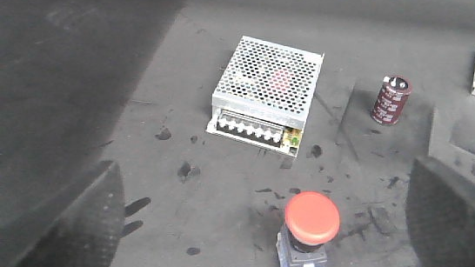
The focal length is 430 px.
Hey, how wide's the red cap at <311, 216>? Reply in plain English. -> For the red cap at <311, 216>, the width is 3.8 centimeters.
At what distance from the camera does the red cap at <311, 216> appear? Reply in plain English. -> The red cap at <311, 216> has a depth from the camera of 30.4 centimeters.
